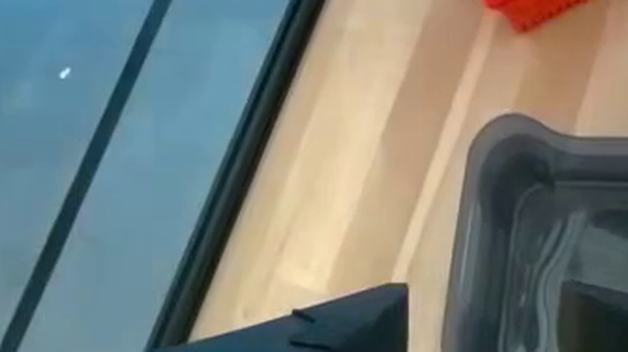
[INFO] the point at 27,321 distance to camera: 1.61 metres
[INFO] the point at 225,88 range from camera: 1.60 metres
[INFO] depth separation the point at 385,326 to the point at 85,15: 1.86 metres
